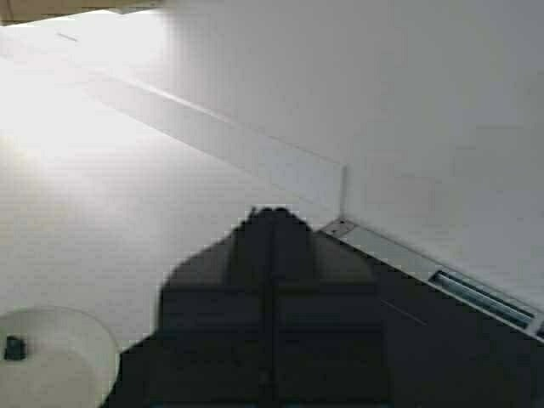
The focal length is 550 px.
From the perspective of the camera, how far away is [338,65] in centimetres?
78.3

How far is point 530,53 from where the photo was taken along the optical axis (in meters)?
0.587

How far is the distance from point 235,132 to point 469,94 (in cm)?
48.8

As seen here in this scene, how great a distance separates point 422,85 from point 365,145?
0.138m

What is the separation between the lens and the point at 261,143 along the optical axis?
3.208ft

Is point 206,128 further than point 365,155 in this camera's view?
Yes

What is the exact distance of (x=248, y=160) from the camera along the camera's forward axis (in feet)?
3.337

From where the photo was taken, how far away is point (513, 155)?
64.2 cm

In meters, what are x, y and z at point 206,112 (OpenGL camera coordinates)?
(-0.174, 0.151, -1.072)

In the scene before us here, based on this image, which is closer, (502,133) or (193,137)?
(502,133)

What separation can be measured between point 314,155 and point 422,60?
26.1 cm

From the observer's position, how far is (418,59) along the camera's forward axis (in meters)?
0.687

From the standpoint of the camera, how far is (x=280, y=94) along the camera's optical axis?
894 mm

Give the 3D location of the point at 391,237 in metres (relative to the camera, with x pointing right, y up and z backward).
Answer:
(0.144, -0.072, -0.819)

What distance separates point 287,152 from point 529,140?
16.46 inches

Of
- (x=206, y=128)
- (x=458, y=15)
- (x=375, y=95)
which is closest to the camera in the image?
(x=458, y=15)

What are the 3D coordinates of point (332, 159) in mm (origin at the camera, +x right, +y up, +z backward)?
(58, 47, -854)

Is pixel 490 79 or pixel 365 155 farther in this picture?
pixel 365 155

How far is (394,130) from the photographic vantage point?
2.475 feet

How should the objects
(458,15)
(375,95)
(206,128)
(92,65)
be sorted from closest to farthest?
(458,15) < (375,95) < (206,128) < (92,65)

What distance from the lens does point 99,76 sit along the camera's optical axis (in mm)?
1318

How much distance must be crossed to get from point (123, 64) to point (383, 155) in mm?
740

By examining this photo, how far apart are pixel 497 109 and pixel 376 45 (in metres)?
0.184
